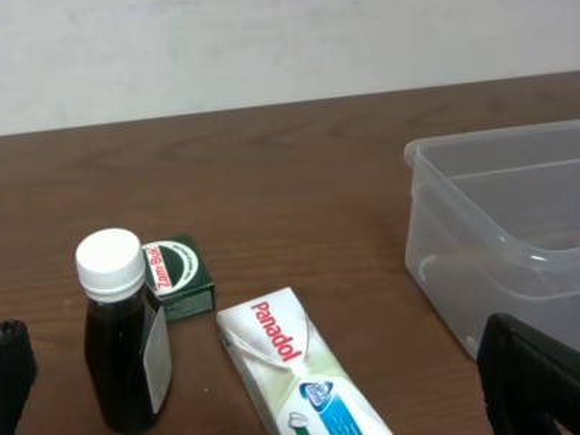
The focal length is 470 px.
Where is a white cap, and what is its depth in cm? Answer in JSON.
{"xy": [111, 262], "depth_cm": 20.4}
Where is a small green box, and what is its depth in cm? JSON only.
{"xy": [179, 274], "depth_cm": 32.0}
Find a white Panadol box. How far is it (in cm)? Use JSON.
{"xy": [294, 362], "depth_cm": 25.2}
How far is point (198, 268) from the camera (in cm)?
32.6
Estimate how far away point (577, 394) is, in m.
0.07
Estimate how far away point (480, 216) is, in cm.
25.3
